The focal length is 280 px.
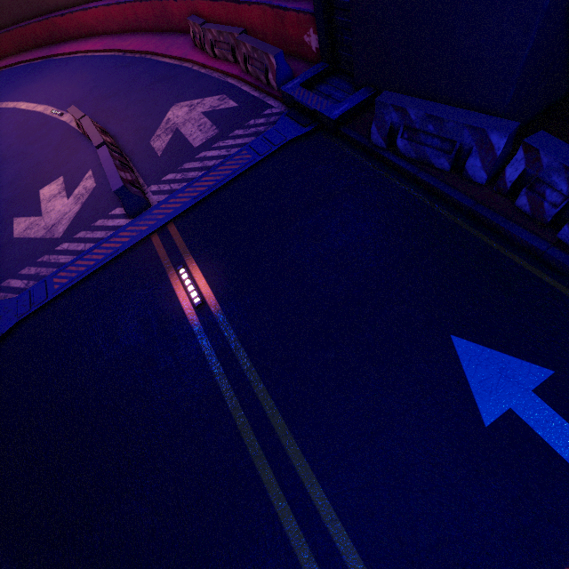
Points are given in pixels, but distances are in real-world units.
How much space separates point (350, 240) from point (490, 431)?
3.52 meters

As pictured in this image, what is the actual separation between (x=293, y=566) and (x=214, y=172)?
7839mm

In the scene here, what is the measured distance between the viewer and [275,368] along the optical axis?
4633mm

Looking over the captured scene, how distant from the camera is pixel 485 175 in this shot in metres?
4.85

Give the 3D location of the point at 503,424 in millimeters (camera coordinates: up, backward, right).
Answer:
(-1733, -3521, 2713)

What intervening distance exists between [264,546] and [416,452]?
88.7 inches

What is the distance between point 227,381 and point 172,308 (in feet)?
6.70

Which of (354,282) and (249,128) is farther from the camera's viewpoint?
(249,128)

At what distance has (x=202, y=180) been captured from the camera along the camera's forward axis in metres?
7.52

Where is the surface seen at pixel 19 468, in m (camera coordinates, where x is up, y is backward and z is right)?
(-3.23, -5.01, -4.67)

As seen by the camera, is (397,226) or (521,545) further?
(397,226)

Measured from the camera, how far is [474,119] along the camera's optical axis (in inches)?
182

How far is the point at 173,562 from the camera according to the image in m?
3.75

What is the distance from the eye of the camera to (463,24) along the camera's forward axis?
445 cm

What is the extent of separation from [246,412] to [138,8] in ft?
64.1

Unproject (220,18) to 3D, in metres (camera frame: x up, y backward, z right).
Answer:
(10.33, -11.04, -2.50)

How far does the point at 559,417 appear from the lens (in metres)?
3.41

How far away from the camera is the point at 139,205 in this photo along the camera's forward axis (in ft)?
24.6

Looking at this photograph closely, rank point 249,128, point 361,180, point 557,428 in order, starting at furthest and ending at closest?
point 249,128 > point 361,180 > point 557,428

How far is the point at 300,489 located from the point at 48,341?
6155 mm

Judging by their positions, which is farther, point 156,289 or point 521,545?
point 156,289

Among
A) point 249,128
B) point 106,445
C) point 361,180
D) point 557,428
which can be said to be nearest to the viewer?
point 557,428

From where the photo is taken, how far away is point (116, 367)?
5.48 meters
